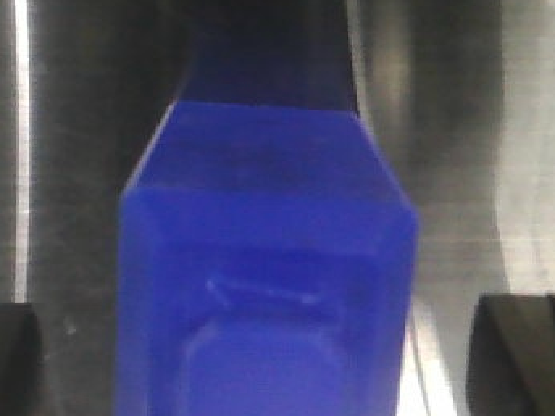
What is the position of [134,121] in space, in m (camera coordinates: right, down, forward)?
(-0.033, -0.020, 0.180)

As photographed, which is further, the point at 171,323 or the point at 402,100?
the point at 402,100

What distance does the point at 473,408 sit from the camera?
0.381 feet

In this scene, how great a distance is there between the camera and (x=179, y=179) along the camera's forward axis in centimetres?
11.1

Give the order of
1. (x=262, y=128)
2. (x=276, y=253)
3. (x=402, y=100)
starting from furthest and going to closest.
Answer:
(x=402, y=100), (x=262, y=128), (x=276, y=253)

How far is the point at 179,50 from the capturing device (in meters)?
0.17

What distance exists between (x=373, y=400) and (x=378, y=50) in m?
0.09

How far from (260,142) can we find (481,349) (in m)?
0.05

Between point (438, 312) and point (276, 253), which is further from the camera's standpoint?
point (438, 312)

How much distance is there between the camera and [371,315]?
0.10 metres

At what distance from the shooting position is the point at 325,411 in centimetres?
10.6

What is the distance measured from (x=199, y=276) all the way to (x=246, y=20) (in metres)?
0.09

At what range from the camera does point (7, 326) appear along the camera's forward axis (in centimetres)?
9.9

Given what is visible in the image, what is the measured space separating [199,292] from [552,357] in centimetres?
4.3

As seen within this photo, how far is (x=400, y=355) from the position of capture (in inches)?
4.35

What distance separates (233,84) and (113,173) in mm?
36

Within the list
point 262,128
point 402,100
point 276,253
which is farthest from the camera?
point 402,100

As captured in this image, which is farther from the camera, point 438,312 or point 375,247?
point 438,312

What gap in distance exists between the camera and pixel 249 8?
17.0 centimetres

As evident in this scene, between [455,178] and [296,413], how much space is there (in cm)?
9.5

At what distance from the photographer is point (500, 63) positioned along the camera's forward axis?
177 millimetres

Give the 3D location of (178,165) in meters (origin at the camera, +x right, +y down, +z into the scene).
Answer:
(-0.015, -0.006, 0.119)

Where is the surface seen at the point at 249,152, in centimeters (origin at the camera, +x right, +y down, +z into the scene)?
(-0.5, -0.9, 12.8)
